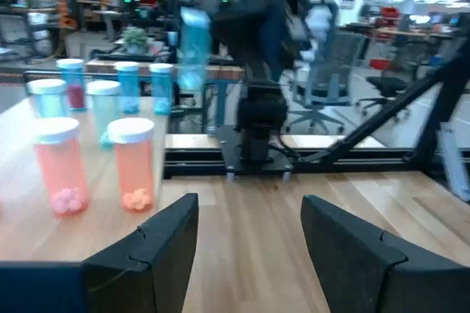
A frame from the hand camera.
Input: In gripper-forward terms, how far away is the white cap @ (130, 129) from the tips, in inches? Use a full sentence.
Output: Depth-wise, along the approach, the white cap @ (130, 129) lies in front of the fingers by 2.7 inches.
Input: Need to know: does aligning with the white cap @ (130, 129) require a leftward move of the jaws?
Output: Yes.
